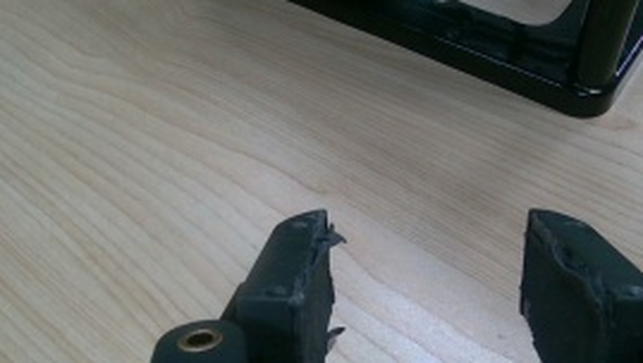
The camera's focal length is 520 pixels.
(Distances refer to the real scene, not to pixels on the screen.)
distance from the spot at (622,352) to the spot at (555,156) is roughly 15 cm
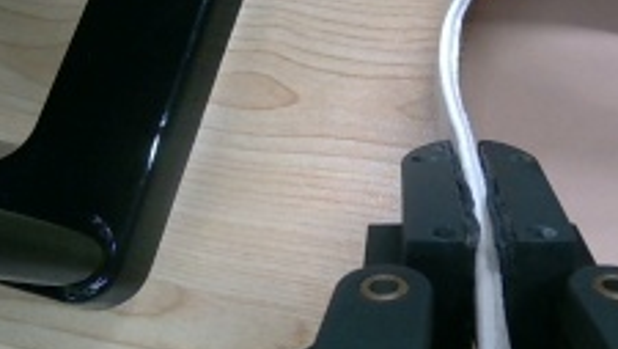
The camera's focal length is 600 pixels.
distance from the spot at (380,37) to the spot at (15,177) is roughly 10 cm
